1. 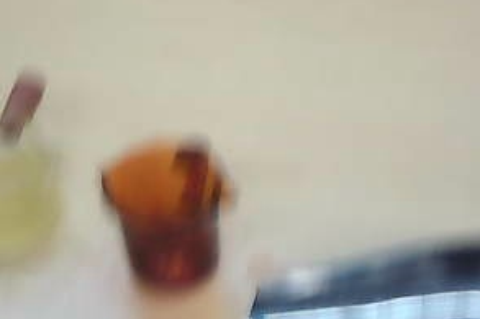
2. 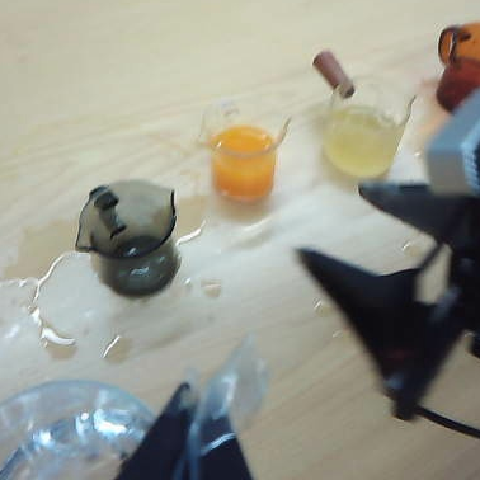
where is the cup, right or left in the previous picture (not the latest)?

left

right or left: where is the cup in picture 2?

right

